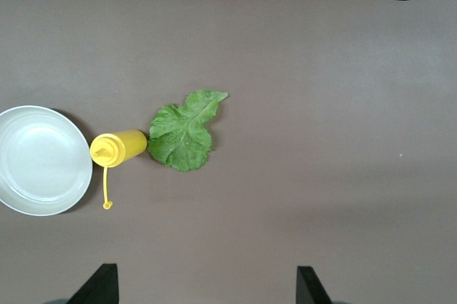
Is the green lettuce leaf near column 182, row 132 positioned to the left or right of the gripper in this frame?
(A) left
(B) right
(A)
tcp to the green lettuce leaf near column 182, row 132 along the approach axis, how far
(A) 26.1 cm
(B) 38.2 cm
(B)
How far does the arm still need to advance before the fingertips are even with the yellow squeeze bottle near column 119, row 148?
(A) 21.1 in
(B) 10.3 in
(B)
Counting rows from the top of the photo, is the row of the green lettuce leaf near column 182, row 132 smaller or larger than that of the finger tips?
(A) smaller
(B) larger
(A)
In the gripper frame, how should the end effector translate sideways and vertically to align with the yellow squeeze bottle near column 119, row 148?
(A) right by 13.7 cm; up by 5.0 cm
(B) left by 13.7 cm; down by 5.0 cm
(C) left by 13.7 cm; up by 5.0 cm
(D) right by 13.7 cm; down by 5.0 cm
(C)
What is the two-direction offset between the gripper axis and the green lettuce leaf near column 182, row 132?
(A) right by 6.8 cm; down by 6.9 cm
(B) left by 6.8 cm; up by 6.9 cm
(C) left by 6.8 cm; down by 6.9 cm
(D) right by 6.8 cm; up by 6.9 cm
(B)
